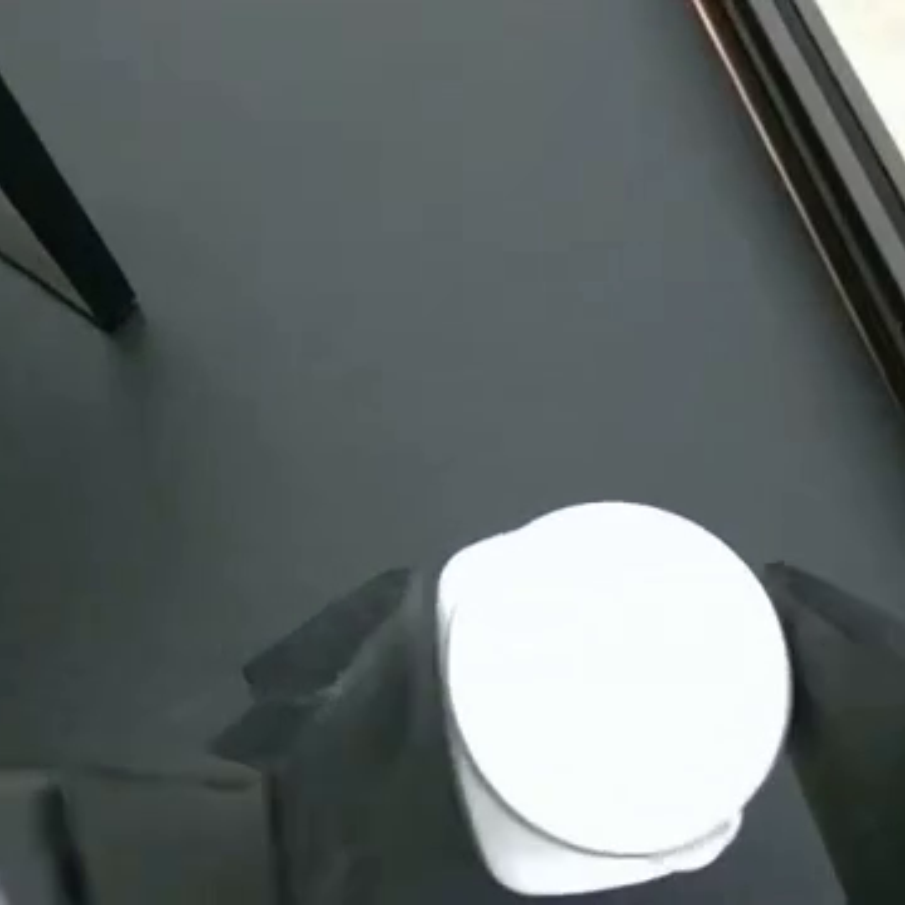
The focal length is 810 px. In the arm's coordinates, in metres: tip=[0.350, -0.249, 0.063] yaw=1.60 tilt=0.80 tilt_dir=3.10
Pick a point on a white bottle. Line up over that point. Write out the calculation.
White bottle: at (607, 617)
Where the gripper would land: (584, 592)
Gap right in the image ≈ -0.001 m
Gap up in the image ≈ -0.007 m
Image right, in the arm's axes = (cos(yaw), sin(yaw)) = (cos(1.60), sin(1.60)) = (-0.029, 1.000)
Image up, in the arm's axes = (-sin(yaw), cos(yaw)) = (-1.000, -0.029)
Move = gap right × image right + gap up × image up = -0.001 × (-0.029, 1.000) + (-0.007) × (-1.000, -0.029) = (0.007, -0.001) m
Goal = tip + move = (0.350, -0.249) + (0.007, -0.001) = (0.357, -0.250) m
Distance to move = √(0.007² + (-0.001)²) = 0.007 m
Already lined up (within 0.02 m)? 0.007 < 0.02, so yes
